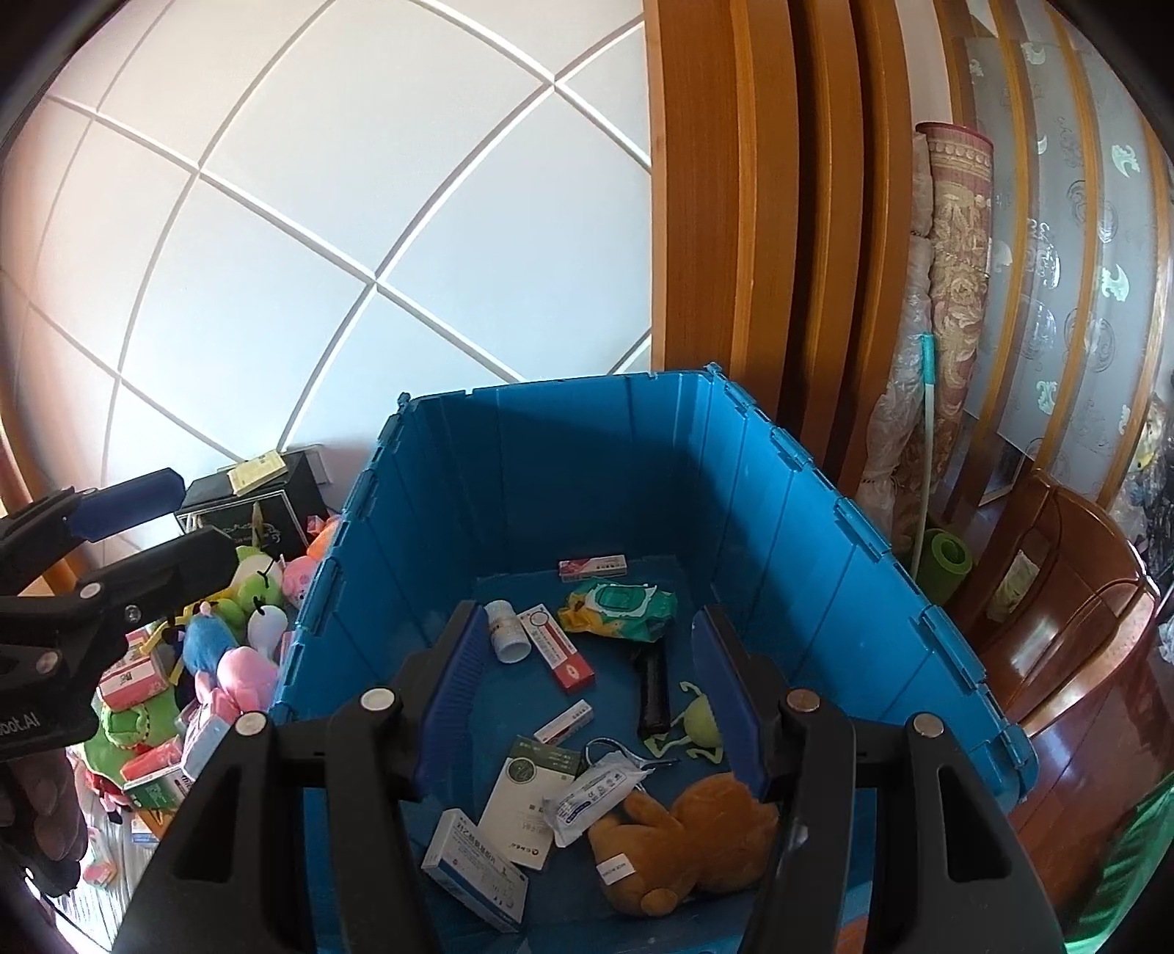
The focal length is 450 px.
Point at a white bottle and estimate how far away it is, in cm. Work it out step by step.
Position in the image: (507, 632)
Endpoints: (495, 600), (517, 662)
Span in the image = sqrt((517 - 495)^2 + (662 - 600)^2) = 66 px
Actual span: about 8.8 cm
Distance = focal length * actual span / span in the image = 450 * 8.8 / 66 = 60.0 cm
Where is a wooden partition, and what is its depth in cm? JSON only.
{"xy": [734, 221], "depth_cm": 56.3}
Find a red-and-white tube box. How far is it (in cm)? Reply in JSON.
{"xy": [558, 646], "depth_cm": 55.4}
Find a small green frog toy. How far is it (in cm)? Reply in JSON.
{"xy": [698, 723], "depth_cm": 44.3}
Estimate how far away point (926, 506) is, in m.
0.872
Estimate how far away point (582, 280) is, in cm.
68.3
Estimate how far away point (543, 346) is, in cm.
73.3
